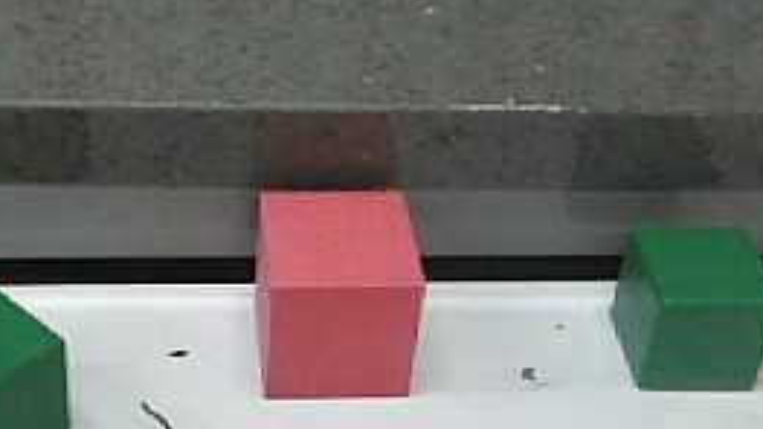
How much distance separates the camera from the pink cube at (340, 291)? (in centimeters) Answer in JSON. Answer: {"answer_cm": 53.8}
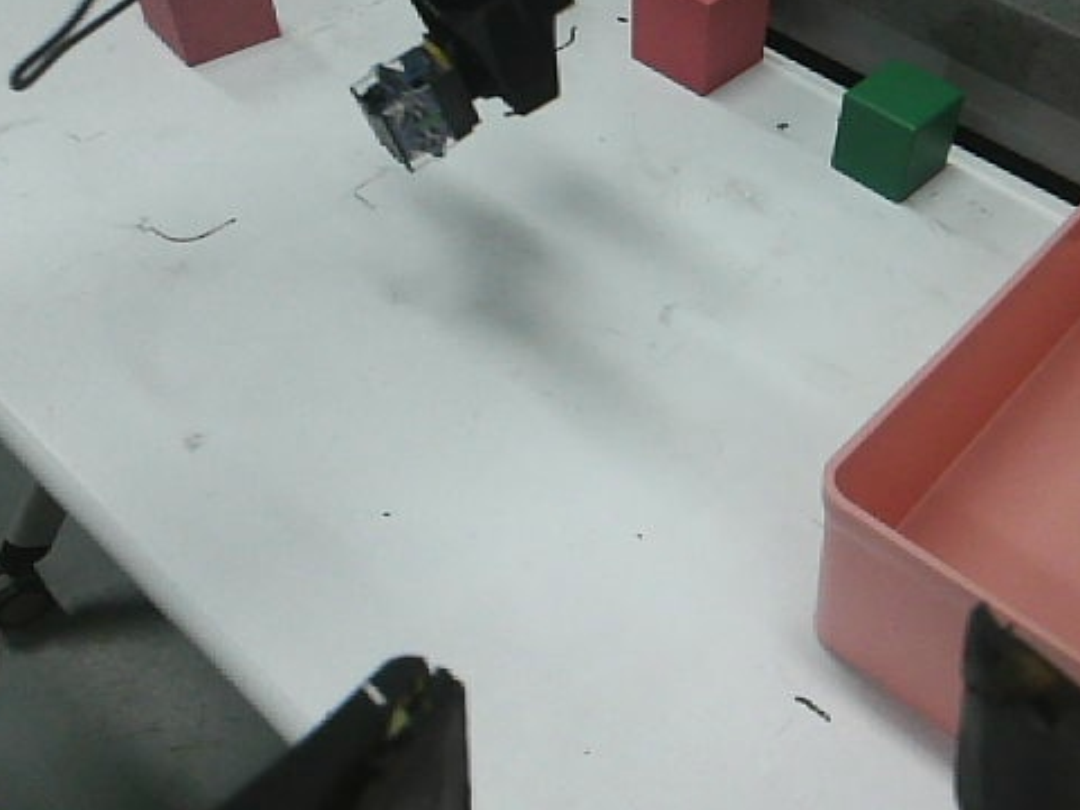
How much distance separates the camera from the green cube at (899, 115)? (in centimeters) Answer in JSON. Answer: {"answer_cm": 58.8}
